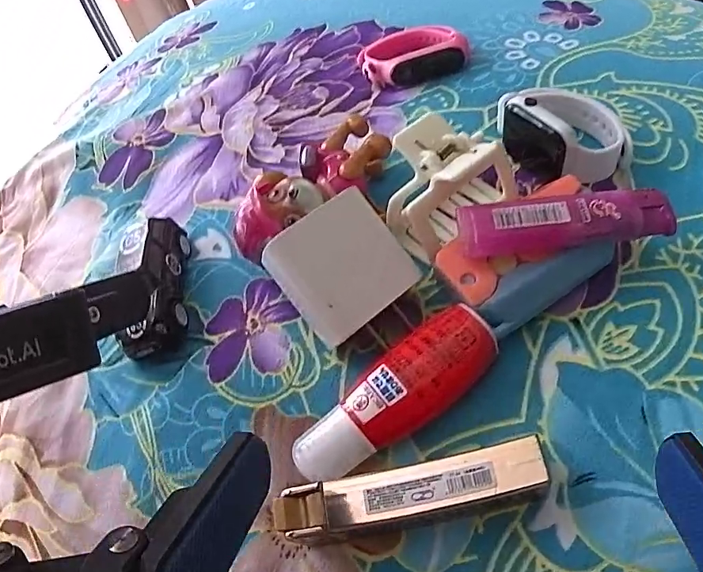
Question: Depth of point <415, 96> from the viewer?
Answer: 257 millimetres

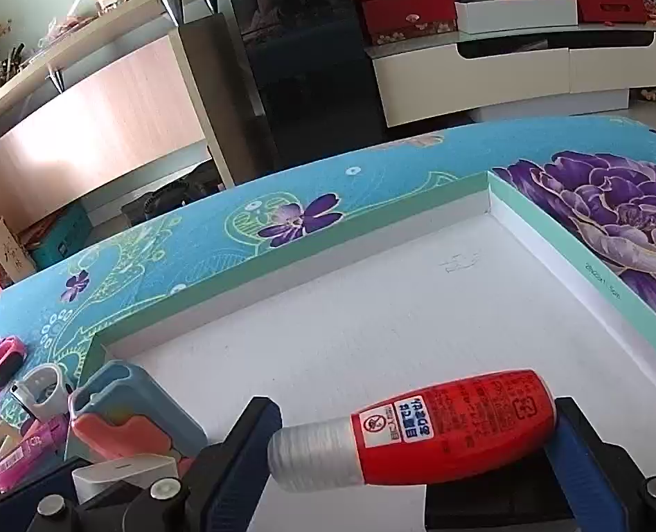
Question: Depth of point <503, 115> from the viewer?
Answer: 1282 millimetres

